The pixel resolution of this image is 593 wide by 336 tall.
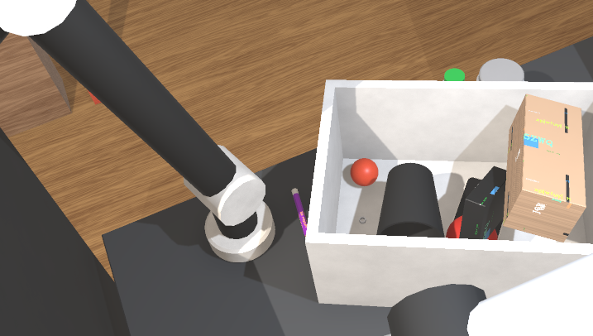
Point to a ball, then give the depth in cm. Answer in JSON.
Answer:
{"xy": [364, 172], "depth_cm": 104.1}

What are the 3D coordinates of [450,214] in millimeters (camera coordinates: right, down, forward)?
(225, 68, 1026)

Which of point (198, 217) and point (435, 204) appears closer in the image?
point (435, 204)

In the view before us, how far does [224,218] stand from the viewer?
91.9 cm

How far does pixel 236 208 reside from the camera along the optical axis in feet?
3.029

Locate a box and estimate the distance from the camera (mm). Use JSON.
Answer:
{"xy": [484, 206], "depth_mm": 836}

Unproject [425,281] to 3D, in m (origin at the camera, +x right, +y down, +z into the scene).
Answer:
(0.163, 0.143, 0.883)

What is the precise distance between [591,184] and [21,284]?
2.377 ft

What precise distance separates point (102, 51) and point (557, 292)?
0.448 meters

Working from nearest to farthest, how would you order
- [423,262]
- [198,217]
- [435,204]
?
[423,262]
[435,204]
[198,217]

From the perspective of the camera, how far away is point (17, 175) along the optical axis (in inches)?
33.92

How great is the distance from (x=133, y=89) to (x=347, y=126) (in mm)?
417

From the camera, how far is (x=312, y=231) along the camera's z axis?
33.24 inches

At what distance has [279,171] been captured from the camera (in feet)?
3.650

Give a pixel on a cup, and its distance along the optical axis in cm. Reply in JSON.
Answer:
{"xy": [410, 204], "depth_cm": 90.4}

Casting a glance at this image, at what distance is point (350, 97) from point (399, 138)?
115mm

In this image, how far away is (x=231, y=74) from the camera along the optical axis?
2508mm

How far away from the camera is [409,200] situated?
90.9cm

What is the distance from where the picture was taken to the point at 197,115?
95.09 inches

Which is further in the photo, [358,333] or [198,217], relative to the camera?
[198,217]
